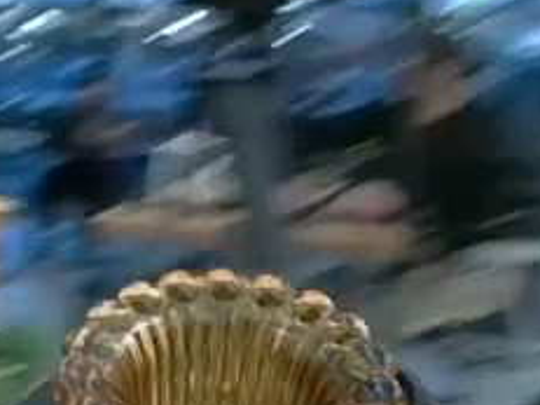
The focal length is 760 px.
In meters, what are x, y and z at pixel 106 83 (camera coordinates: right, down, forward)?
(-0.771, -0.557, 3.530)

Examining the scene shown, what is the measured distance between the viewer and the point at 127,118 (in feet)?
11.590

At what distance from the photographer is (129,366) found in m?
0.098

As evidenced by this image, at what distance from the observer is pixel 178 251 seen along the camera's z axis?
189.5cm

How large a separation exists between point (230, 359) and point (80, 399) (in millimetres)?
26

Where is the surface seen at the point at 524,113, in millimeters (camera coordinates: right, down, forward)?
(896, -310, 2933)

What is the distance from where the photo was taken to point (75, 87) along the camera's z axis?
3535 millimetres

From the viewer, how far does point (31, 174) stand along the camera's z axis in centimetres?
356.7

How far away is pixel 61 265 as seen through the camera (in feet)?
11.787

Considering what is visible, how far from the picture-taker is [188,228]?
6.234ft

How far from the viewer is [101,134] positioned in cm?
354.2

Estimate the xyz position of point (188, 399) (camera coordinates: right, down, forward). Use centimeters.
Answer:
(-1.1, 2.7, 10.4)

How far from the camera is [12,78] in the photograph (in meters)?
3.535
